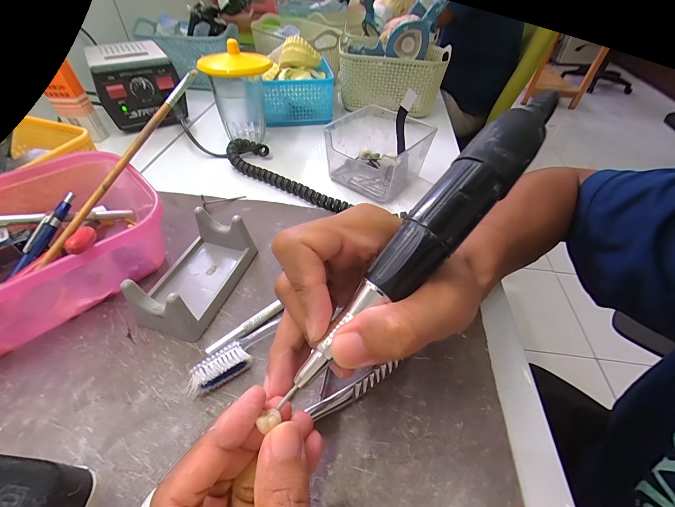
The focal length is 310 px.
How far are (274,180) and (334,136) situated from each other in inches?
3.34

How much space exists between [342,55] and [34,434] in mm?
514

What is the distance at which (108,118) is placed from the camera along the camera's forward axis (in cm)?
40.9

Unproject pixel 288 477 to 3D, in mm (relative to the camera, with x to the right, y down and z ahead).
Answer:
(-18, 83, 114)

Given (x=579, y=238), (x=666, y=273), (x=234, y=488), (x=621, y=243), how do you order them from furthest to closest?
(x=579, y=238) > (x=621, y=243) > (x=666, y=273) > (x=234, y=488)

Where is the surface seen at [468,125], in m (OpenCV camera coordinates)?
(0.509, -0.496, 1.191)

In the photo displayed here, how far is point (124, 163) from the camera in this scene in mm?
245

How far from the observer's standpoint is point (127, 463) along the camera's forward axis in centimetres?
16.8

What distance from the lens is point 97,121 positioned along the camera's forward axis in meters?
0.406

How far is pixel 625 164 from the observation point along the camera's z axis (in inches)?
78.23

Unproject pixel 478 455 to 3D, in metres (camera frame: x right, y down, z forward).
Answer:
(0.081, 0.116, 0.177)

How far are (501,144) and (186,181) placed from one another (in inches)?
15.50

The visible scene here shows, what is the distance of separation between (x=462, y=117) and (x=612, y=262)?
1060 mm

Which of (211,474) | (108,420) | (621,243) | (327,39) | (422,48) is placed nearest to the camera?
(211,474)

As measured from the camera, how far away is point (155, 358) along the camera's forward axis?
0.686 feet

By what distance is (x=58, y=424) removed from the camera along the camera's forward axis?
0.589 feet

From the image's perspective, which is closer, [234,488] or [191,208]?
[234,488]

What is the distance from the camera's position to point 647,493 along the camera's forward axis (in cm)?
21.8

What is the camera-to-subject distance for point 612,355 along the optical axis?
1.013 m

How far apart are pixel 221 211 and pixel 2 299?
0.173m

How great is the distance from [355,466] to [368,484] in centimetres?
1.0

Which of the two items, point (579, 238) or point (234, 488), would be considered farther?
point (579, 238)

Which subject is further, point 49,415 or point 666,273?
point 666,273
